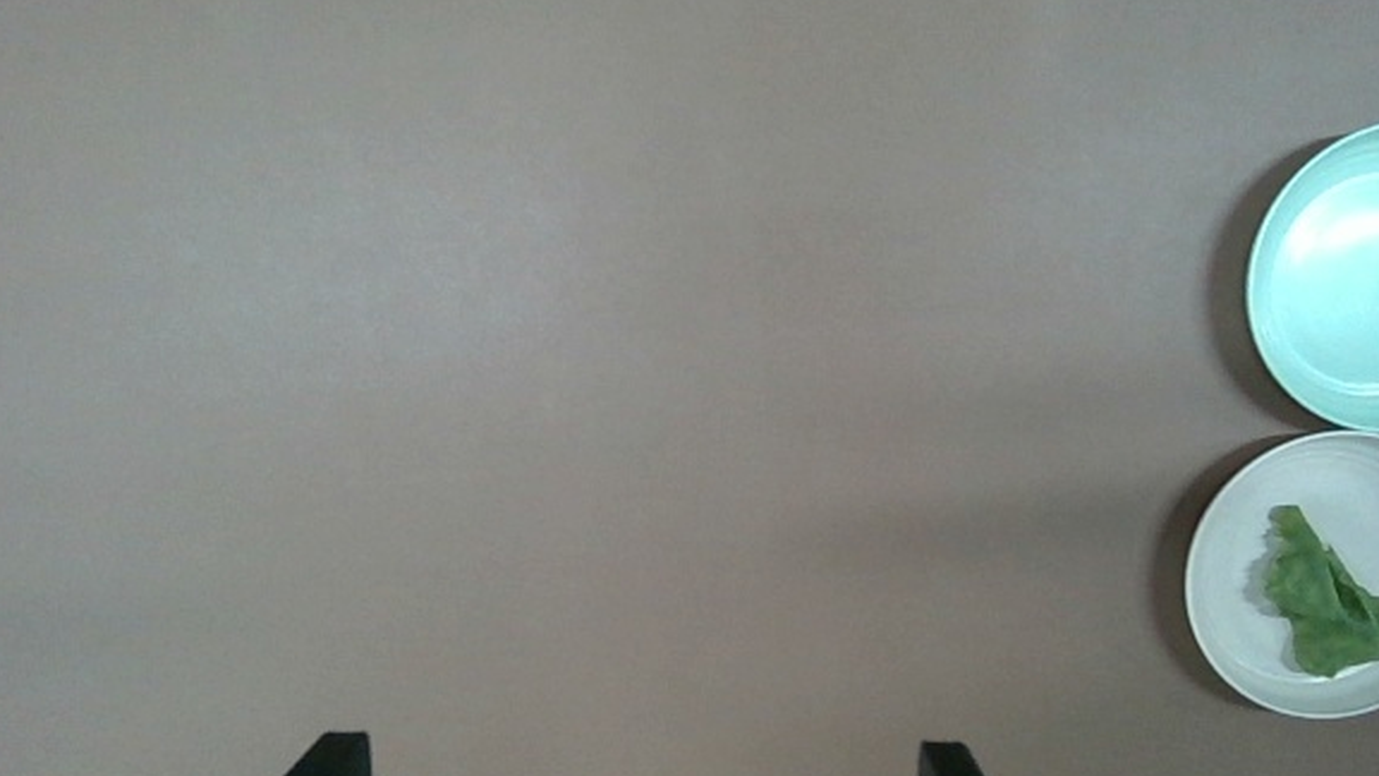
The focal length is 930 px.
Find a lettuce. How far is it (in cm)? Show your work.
Pixel: (1329, 597)
Endpoints: (1264, 554), (1372, 659)
Apparent span = √((1372 - 1264)² + (659 - 554)²) = 151 px
True span ≈ 9.8 cm
Depth = focal length · true span / apparent span = 930 · 9.8 / 151 = 60.4 cm
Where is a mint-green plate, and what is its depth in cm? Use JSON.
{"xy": [1368, 269], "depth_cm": 60.4}
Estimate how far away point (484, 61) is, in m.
0.601
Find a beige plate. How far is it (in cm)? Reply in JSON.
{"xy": [1222, 609], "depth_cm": 63.4}
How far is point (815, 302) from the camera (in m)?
0.620
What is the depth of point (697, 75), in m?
0.601
